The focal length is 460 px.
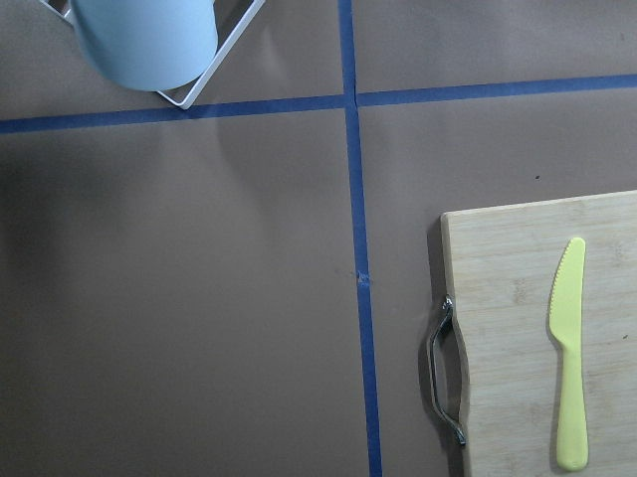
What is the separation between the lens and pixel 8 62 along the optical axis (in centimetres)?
34.2

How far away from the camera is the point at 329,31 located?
342 millimetres

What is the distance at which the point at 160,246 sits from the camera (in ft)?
1.144

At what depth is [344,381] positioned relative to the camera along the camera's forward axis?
0.356 metres

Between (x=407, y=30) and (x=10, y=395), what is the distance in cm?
40.7

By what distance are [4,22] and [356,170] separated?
283mm

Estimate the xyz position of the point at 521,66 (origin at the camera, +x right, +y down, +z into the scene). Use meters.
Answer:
(0.150, -0.131, 0.344)

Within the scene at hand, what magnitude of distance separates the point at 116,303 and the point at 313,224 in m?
0.160

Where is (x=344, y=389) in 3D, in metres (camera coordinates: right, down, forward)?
(0.020, 0.114, 0.357)

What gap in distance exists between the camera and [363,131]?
346 millimetres

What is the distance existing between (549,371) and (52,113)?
41.6 cm

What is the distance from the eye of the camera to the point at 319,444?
0.359 metres

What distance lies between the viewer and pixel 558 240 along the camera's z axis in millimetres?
337

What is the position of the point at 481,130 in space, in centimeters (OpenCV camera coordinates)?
(12.1, -8.3, 34.7)

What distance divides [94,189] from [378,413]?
10.85 inches

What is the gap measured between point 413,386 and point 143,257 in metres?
0.228

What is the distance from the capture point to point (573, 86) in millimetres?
345

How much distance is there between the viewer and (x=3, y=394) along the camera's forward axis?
0.352 m
